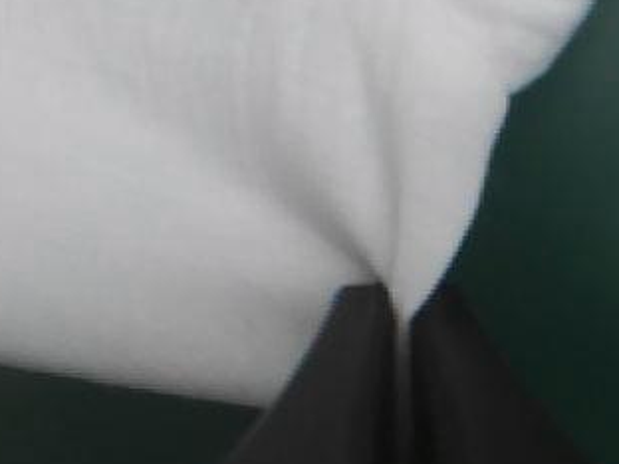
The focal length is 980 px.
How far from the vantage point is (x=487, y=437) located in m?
0.086

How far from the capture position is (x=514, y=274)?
0.544 ft

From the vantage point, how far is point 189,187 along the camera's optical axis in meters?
0.157

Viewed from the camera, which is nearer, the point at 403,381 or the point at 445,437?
the point at 445,437

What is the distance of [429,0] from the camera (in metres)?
0.145

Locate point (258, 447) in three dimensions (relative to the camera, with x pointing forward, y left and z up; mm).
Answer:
(87, 4, -18)

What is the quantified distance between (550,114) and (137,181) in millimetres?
69

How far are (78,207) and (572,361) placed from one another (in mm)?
84

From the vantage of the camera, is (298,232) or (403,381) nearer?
(403,381)

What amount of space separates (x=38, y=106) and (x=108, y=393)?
50mm

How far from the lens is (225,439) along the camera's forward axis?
0.168 m

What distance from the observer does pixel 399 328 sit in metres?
0.110

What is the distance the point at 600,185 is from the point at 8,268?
0.319 feet

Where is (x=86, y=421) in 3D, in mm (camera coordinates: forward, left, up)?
(175, 37, -31)

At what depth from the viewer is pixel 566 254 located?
0.164 metres

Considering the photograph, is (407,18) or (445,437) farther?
(407,18)

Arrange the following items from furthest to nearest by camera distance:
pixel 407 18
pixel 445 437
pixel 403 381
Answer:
pixel 407 18, pixel 403 381, pixel 445 437

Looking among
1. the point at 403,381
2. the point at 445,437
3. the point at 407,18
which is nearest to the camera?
the point at 445,437

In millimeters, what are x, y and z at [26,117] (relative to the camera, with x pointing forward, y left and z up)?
(161, 45, 19)

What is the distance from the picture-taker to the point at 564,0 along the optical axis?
148 mm

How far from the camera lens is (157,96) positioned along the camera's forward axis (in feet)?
0.517
